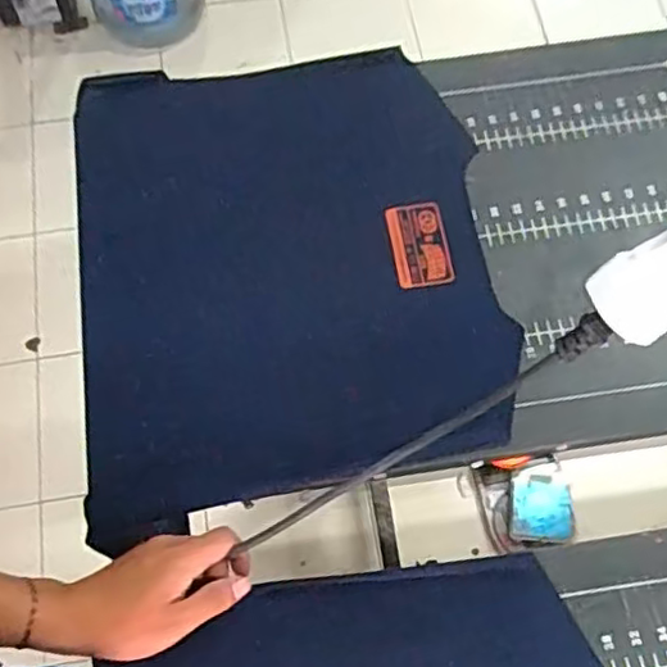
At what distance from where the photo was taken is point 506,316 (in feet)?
2.168

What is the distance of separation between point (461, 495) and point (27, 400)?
94.1 centimetres

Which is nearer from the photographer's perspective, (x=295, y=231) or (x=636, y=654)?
(x=636, y=654)

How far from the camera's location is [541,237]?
0.694 m

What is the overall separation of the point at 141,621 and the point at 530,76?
60.1 cm

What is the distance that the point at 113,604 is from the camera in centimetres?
50.4

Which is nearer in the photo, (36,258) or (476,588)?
(476,588)

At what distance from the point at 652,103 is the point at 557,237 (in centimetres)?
18.1

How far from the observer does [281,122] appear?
0.785 metres

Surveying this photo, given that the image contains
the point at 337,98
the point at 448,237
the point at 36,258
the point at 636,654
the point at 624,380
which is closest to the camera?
the point at 636,654

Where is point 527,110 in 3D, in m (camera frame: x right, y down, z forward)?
(0.181, -0.202, 0.756)

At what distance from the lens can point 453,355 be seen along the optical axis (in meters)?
0.653

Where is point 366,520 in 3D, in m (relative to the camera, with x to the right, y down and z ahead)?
(0.062, 0.350, 1.433)

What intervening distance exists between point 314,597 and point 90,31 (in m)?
2.138

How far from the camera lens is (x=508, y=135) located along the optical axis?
74.7 cm

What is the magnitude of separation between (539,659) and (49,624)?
12.99 inches

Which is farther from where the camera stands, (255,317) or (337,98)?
(337,98)

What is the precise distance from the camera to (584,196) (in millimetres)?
708

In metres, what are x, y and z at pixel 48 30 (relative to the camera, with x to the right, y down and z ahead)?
(-0.805, -0.843, 2.412)

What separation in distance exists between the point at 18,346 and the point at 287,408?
1.289 m

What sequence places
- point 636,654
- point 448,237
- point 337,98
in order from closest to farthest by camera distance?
point 636,654 → point 448,237 → point 337,98

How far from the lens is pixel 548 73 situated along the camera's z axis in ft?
2.553

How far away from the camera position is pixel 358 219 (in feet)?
2.373
